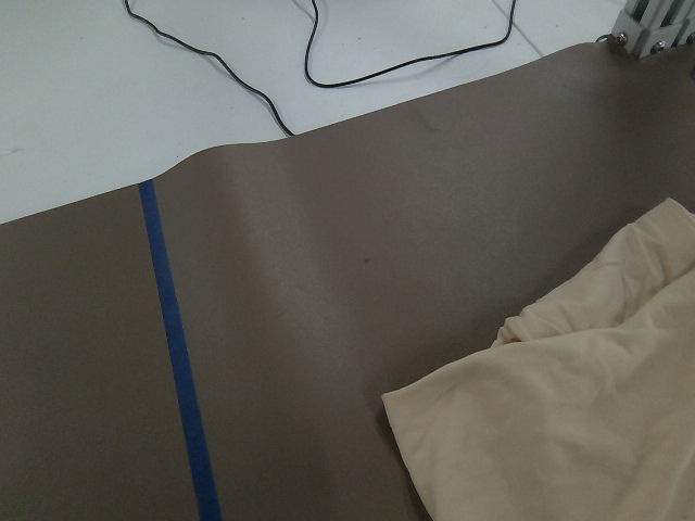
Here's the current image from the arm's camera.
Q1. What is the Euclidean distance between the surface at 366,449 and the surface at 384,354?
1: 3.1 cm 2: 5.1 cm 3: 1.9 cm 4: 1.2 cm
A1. 2: 5.1 cm

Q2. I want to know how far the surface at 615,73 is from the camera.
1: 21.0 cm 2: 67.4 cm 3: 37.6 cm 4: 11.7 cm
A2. 3: 37.6 cm

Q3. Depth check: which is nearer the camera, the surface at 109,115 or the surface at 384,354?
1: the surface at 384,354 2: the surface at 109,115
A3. 1: the surface at 384,354

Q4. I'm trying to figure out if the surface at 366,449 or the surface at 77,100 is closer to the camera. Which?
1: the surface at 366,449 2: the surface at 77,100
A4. 1: the surface at 366,449

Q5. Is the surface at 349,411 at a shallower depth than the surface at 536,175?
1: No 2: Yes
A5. 2: Yes

